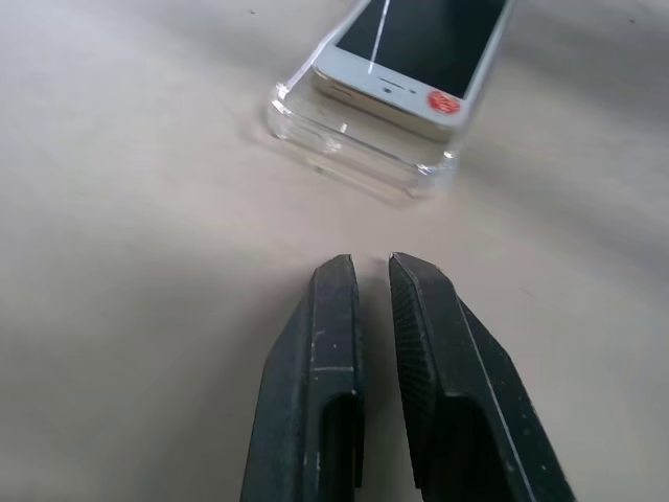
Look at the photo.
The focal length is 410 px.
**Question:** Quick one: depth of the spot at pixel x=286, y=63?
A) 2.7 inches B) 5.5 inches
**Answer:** B

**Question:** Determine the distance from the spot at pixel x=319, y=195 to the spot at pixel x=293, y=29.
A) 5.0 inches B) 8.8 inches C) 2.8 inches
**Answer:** C

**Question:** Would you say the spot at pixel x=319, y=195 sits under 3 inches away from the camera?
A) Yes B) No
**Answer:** B

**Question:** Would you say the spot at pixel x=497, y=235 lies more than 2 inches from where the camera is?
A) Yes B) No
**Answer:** A

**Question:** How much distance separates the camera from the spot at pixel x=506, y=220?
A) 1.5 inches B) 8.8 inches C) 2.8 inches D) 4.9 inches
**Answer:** D

